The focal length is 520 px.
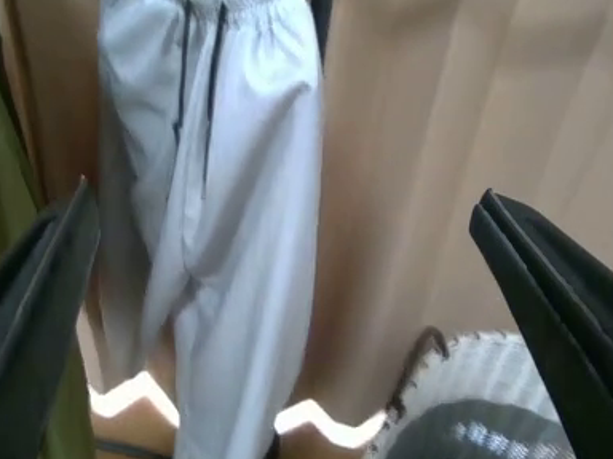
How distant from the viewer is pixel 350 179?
77.1cm

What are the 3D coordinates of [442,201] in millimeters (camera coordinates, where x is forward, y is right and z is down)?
(817, 207, -43)

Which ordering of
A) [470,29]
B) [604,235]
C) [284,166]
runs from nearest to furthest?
[284,166] < [470,29] < [604,235]

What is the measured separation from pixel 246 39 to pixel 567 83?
0.481 m

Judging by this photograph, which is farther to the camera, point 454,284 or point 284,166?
point 454,284

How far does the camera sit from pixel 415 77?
26.78 inches

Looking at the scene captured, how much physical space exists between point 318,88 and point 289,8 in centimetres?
6.7

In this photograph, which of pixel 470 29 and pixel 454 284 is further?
pixel 454 284

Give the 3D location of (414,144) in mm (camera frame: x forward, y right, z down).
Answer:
(744, 149, -119)

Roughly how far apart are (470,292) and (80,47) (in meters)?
0.706

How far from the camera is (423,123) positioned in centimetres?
72.5

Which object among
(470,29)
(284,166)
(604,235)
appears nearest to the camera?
(284,166)

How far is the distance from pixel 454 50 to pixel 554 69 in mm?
139

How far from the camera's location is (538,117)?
0.742 m

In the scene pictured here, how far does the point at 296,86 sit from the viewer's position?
422 millimetres

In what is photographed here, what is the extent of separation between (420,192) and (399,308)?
23.5 centimetres

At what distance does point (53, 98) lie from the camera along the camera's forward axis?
642 millimetres

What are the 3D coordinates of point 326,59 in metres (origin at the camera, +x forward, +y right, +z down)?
(0.648, 0.024, -0.211)

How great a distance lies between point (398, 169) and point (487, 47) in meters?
0.197

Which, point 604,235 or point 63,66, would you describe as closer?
point 63,66

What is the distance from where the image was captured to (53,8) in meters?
0.573

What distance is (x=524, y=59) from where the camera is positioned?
68.1 centimetres

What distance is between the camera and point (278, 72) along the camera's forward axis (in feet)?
1.395
